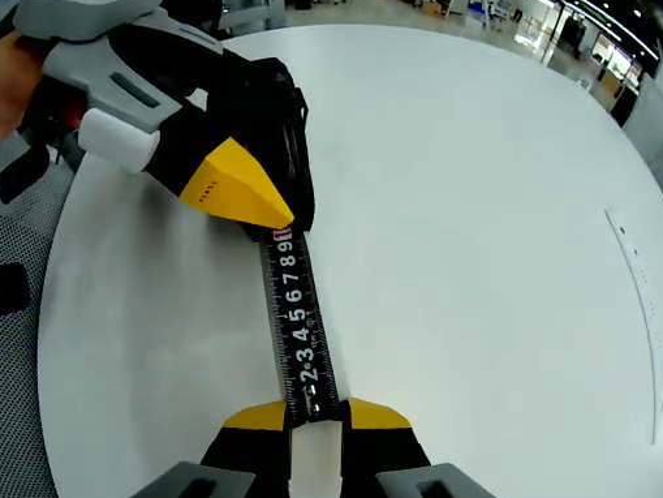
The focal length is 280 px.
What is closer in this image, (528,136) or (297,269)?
(297,269)

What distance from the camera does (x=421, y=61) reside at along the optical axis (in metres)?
0.282

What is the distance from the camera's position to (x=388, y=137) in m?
0.206

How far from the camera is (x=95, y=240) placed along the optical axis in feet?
0.538

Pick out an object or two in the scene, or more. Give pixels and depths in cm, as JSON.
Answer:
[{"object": "white table", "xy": [485, 192], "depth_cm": 18.5}]

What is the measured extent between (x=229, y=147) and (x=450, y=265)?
5.37 inches

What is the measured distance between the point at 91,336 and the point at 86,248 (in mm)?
79

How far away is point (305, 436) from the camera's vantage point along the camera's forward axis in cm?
11.4

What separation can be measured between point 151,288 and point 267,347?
0.086m

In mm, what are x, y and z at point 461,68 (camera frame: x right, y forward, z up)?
(179, 286, 247)

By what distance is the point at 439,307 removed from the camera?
0.146m

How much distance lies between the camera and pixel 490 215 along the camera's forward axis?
0.577 feet

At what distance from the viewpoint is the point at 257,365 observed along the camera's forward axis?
130 millimetres

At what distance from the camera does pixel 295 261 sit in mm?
132

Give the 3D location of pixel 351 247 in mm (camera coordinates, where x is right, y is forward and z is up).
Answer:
(11, 162, 1)

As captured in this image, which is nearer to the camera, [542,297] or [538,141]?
[542,297]

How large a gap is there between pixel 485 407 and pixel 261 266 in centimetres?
15.4

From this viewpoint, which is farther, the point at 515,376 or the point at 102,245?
the point at 102,245
